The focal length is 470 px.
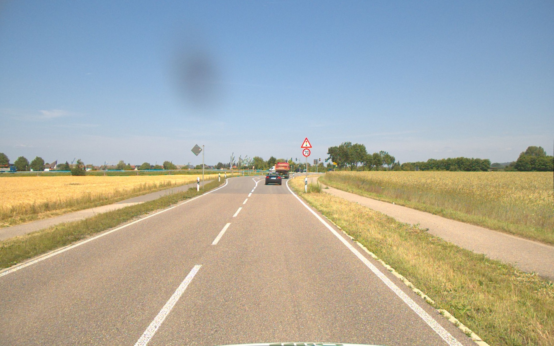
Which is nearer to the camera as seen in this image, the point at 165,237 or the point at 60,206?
the point at 165,237

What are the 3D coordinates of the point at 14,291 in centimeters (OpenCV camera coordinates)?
(-344, 150, 602)

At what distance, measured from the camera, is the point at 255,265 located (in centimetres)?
747

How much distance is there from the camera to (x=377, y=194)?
3394 centimetres

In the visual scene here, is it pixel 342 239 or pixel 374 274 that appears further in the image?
pixel 342 239

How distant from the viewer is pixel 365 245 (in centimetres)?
985

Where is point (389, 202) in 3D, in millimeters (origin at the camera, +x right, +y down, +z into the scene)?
(6490, 1855, 27941)

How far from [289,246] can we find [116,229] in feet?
17.3

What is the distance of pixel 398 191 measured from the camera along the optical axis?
108ft

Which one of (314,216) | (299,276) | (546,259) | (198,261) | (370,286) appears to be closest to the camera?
(370,286)

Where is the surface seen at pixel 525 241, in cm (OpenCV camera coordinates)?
(662, 185, 1266)

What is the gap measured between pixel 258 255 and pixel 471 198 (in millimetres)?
16612

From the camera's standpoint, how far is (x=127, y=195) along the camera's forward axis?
35573 mm

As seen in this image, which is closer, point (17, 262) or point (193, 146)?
point (17, 262)

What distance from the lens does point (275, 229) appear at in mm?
12106

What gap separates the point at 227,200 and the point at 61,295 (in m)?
17.9

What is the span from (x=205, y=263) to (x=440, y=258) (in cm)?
449

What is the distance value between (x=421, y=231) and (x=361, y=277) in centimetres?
813

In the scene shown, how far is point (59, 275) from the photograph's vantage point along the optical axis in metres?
6.87

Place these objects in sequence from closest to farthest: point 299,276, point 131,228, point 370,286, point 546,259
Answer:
point 370,286 → point 299,276 → point 546,259 → point 131,228

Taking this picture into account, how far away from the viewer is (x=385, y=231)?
39.8 feet

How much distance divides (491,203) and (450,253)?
11.6 metres

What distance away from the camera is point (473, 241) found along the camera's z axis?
1271 centimetres
